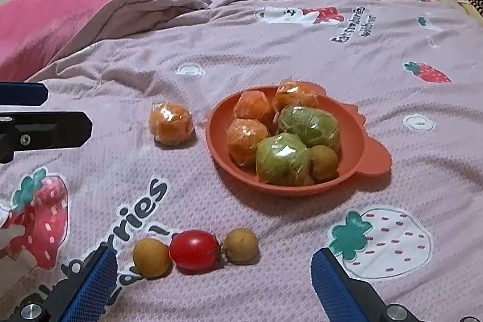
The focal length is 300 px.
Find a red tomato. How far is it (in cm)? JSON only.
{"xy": [193, 250], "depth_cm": 18.5}
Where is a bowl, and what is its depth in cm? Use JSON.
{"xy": [362, 154], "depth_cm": 20.1}
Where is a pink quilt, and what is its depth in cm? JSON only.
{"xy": [9, 43], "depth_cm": 38.8}
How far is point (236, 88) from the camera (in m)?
0.324
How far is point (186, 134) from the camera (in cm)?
26.4
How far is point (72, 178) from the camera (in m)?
0.252
